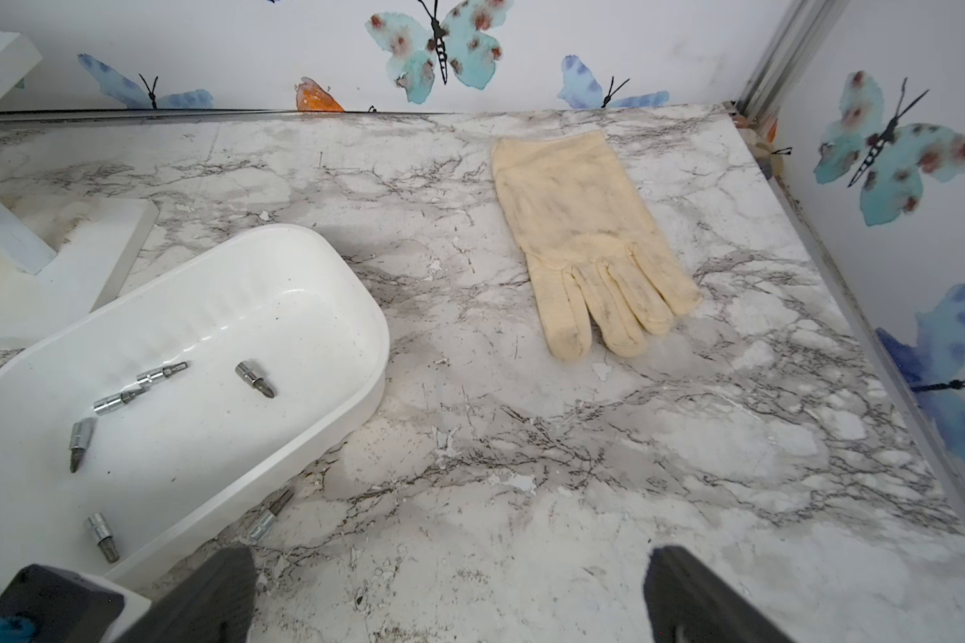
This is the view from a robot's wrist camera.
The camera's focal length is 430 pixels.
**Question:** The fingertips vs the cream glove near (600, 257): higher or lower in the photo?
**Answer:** lower

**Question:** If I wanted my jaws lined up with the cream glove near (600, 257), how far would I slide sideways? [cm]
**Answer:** 14.0 to the right

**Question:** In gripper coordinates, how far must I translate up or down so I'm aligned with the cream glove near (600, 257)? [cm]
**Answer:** 2.9 down

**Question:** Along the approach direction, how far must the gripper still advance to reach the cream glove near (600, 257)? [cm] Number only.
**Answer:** 30.8

